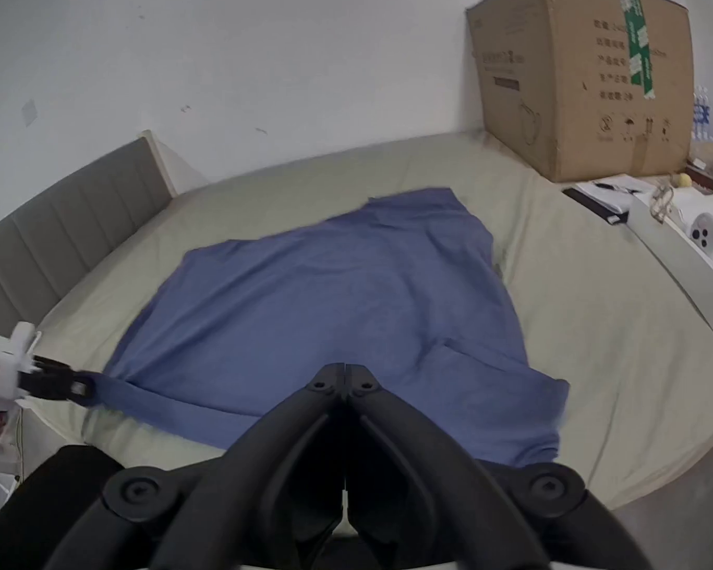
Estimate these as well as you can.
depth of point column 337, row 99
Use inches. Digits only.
39.6
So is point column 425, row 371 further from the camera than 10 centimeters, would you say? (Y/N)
Y
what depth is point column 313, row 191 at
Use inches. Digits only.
31.6
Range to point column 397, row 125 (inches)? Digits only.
41.8
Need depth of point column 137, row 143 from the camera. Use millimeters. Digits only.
1014
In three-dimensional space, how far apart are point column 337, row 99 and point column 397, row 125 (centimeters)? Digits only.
26.2
